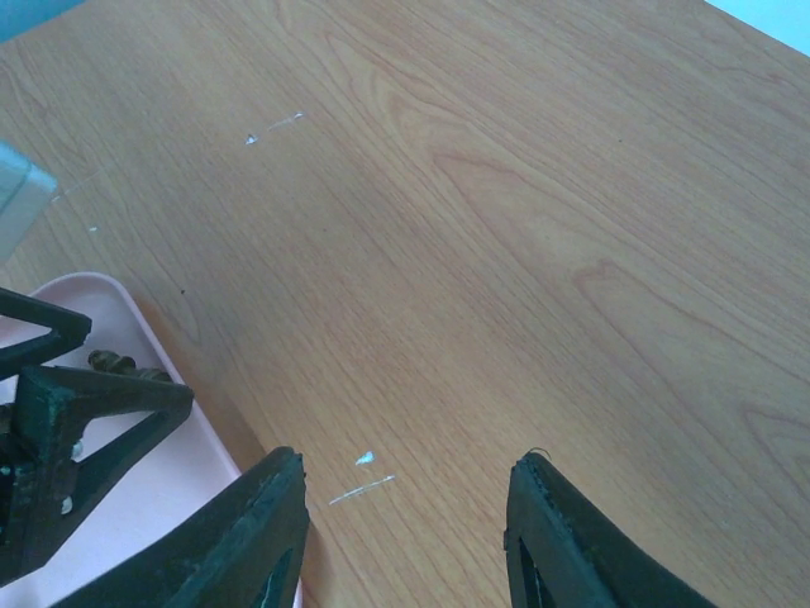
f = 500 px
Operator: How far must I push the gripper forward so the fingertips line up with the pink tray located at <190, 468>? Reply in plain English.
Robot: The forward distance from the fingertips along the gripper's pointing direction to the pink tray located at <190, 468> is 9.6 centimeters.
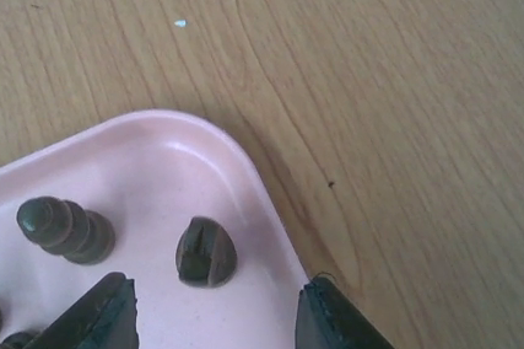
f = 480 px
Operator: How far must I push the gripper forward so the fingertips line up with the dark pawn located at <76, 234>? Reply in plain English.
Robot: The forward distance from the fingertips along the gripper's pointing direction to the dark pawn located at <76, 234> is 3.0 centimeters.
